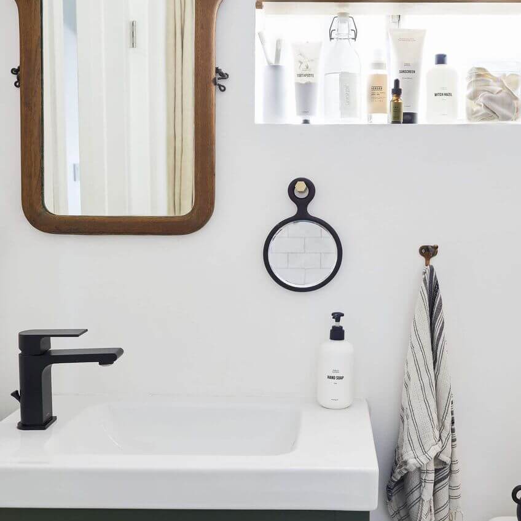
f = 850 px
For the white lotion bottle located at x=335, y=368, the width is 7 centimetres.
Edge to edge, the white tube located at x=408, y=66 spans 7 centimetres.
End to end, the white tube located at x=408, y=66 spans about 20 centimetres.
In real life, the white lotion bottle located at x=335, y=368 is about 20 centimetres long.
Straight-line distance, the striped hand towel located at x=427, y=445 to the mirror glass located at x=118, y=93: 97 centimetres.
